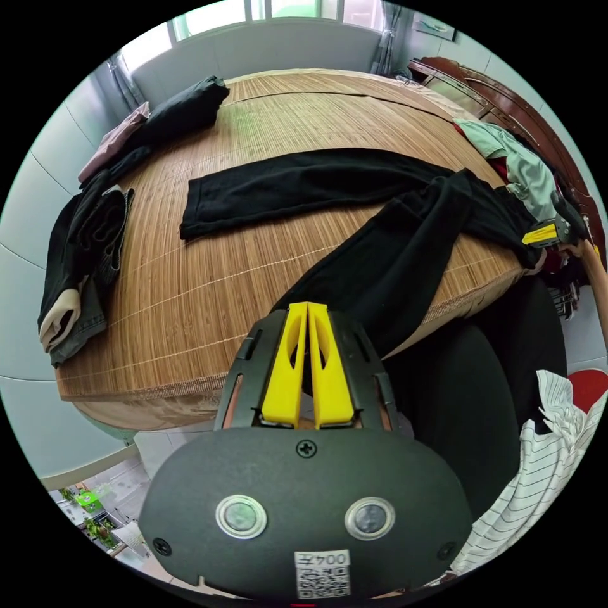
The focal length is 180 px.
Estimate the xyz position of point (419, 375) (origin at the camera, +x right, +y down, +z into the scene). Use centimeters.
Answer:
(21.4, 12.7, 28.8)

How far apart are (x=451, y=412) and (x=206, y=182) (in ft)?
1.848

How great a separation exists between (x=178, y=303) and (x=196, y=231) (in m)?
0.108

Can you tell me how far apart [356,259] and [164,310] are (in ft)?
0.862

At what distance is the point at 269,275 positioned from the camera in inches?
8.37

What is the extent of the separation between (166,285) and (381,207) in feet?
1.113

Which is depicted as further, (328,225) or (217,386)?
(328,225)

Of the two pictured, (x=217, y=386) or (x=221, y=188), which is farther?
(x=221, y=188)

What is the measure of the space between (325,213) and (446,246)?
19.3 centimetres

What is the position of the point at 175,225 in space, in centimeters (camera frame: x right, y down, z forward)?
(-21.9, -13.8, 23.0)

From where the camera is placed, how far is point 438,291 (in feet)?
0.679

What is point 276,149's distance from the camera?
268mm

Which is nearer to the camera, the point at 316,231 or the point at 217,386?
the point at 217,386

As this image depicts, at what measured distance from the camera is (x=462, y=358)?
216mm

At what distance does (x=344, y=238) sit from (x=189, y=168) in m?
0.376

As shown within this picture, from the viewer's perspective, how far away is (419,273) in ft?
0.662

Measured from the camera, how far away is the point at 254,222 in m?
0.230

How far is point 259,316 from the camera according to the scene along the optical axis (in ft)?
0.657

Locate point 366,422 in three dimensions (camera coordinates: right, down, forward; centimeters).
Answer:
(2.3, 4.4, 6.0)

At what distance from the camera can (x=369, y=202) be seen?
236 mm

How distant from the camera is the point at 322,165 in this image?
8.84 inches
